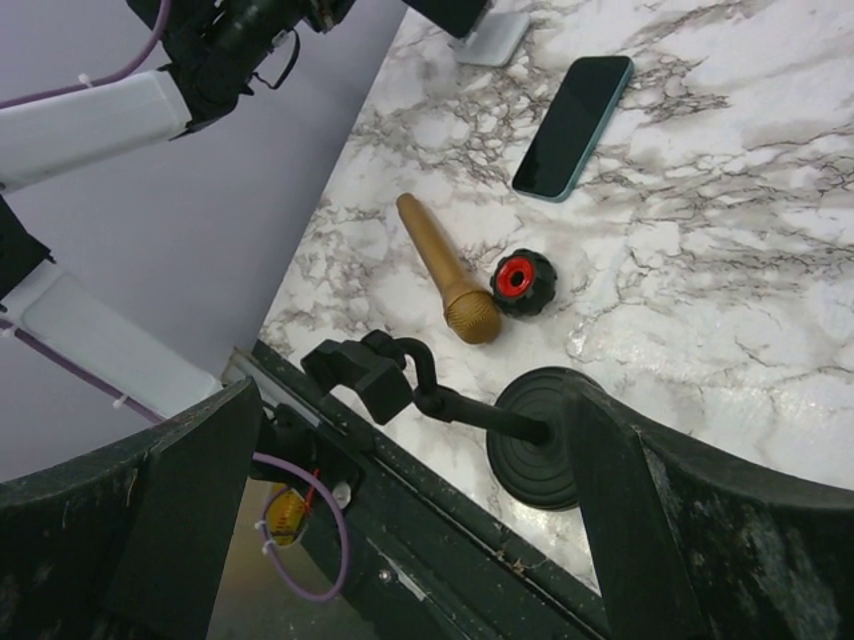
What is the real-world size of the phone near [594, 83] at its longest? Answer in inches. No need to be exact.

I'd say 6 in.

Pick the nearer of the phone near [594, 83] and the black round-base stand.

Going with the black round-base stand.

